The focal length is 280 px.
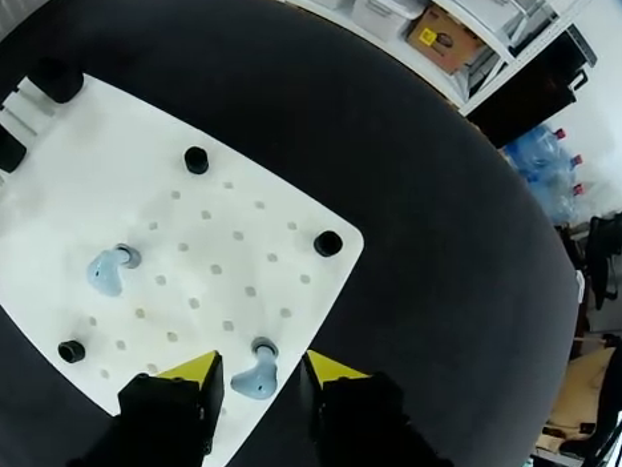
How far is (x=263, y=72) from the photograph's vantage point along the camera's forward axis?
0.564 ft

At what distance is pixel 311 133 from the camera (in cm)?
16.7

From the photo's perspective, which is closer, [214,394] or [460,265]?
[214,394]

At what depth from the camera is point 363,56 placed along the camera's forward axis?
206 mm

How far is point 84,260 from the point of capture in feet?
0.358

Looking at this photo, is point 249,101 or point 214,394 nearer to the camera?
point 214,394

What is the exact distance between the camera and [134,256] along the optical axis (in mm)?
112

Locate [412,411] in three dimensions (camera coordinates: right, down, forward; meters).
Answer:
(0.069, 0.110, 0.145)

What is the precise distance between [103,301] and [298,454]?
5.27 inches

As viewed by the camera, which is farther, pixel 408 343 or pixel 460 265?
pixel 460 265

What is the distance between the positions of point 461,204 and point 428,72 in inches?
56.14

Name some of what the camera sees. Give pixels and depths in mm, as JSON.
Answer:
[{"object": "small blue earbud", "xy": [250, 377], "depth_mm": 92}, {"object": "black pegs", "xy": [196, 160], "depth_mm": 128}]

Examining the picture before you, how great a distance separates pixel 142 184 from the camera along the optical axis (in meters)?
0.127

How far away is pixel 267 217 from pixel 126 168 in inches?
3.27

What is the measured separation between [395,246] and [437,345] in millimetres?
71

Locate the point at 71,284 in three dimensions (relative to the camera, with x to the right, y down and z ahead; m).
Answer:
(-0.122, 0.024, 0.104)

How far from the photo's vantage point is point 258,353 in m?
0.112

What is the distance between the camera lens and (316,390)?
81 millimetres
